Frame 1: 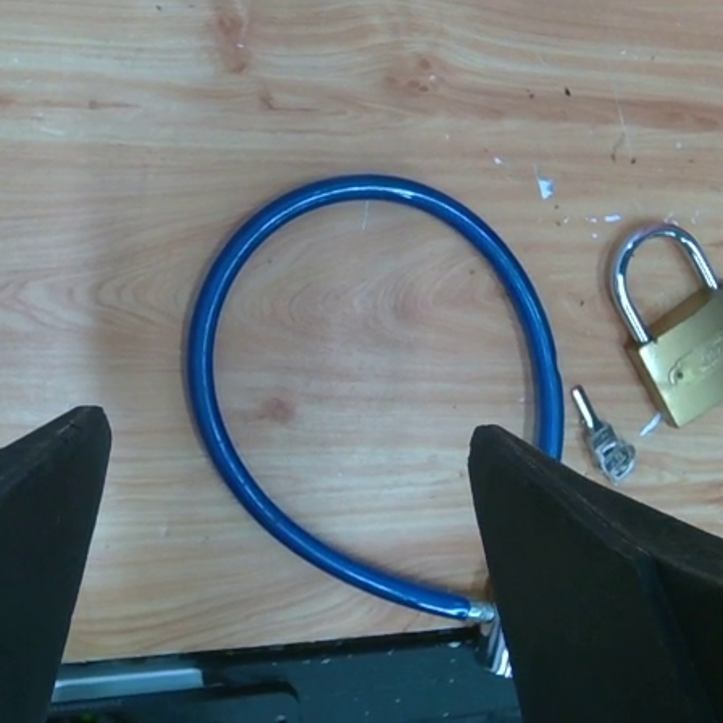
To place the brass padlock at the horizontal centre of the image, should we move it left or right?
left
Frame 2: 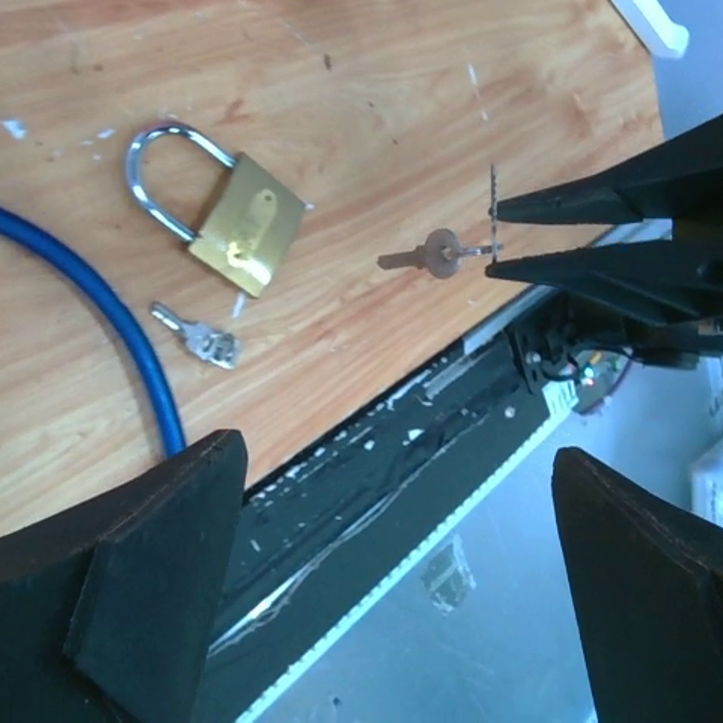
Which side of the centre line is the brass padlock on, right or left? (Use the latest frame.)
left
